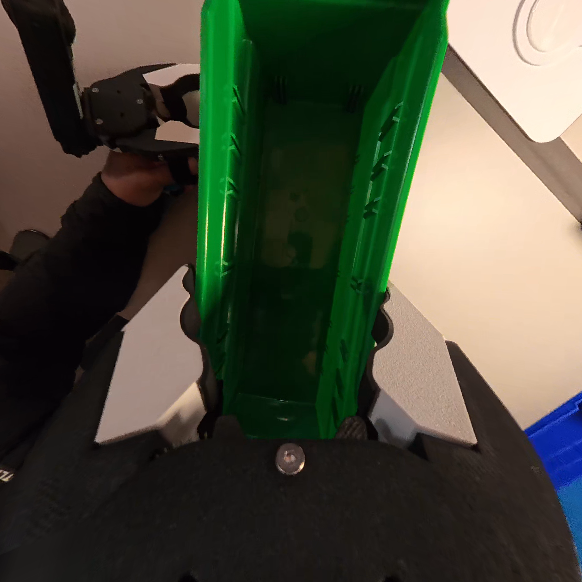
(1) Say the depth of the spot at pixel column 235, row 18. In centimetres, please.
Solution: 12 cm
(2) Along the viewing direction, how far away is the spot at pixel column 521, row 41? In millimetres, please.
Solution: 289 mm
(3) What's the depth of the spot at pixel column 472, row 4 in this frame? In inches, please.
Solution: 11 in
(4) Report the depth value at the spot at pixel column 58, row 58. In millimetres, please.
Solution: 178 mm
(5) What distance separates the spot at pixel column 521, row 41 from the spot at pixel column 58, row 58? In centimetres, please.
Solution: 47 cm
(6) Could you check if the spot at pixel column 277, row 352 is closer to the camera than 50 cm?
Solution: Yep
